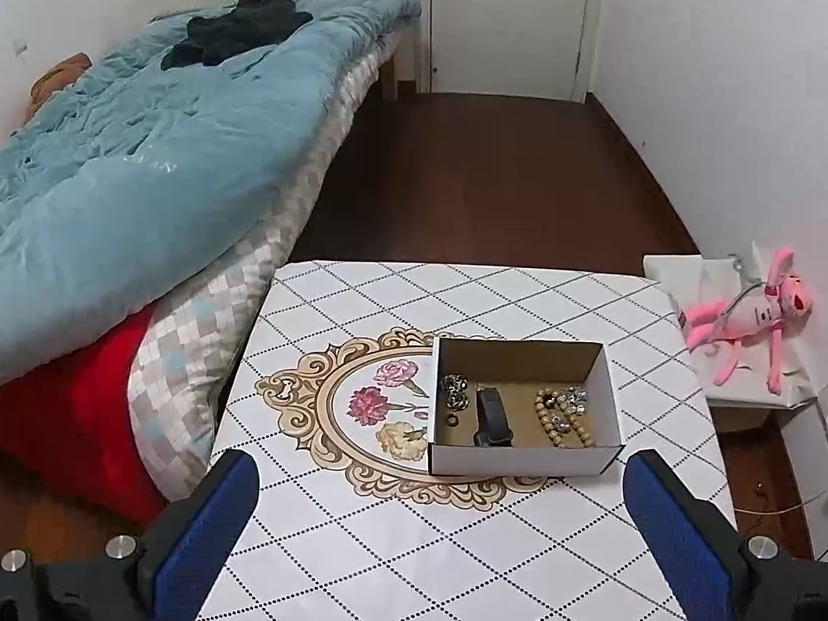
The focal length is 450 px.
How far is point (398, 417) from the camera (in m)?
0.467
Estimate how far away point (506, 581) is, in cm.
35.3
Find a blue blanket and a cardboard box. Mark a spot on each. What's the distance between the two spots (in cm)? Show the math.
Blue blanket: at (138, 172), depth ≈ 48.0 cm
Cardboard box: at (521, 368), depth ≈ 47.8 cm
Offset in the image plane ≈ 56.0 cm
Depth offset = 48.0 - 47.8 = 0.2 cm
Total distance = √(offset in the image plane² + depth offset²) = √(56.0² + 0.2²) = 56.0 cm
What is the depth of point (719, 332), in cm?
84.4
